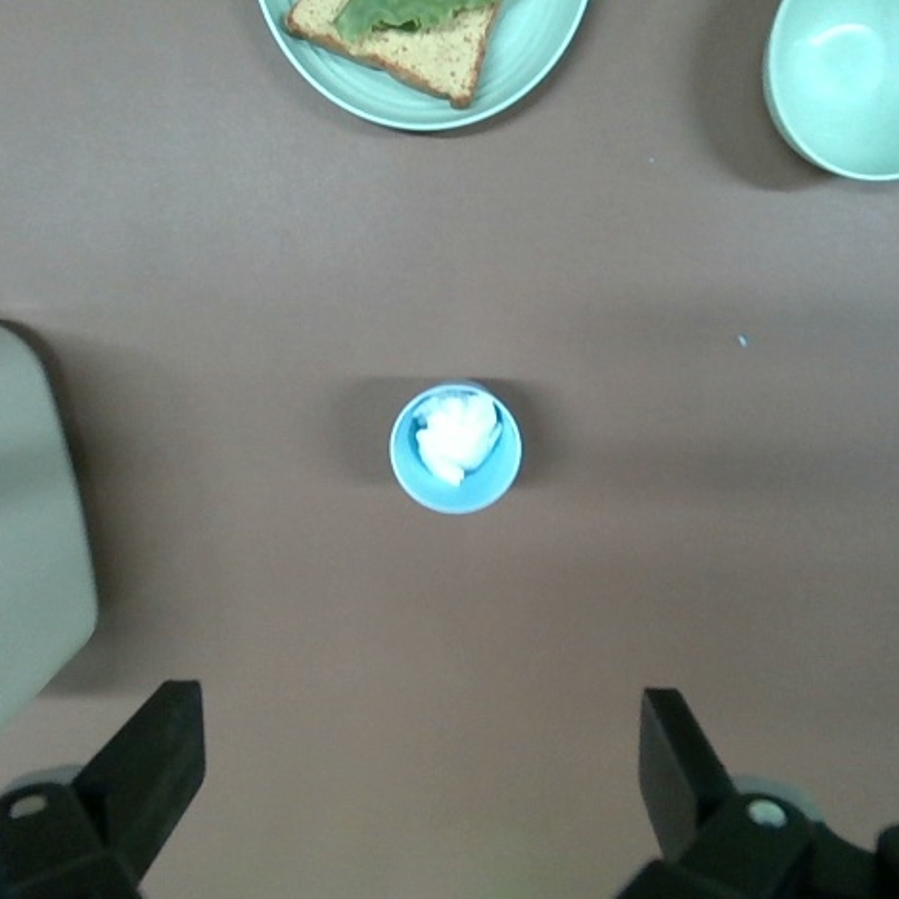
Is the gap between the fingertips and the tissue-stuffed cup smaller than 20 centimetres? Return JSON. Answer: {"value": false}
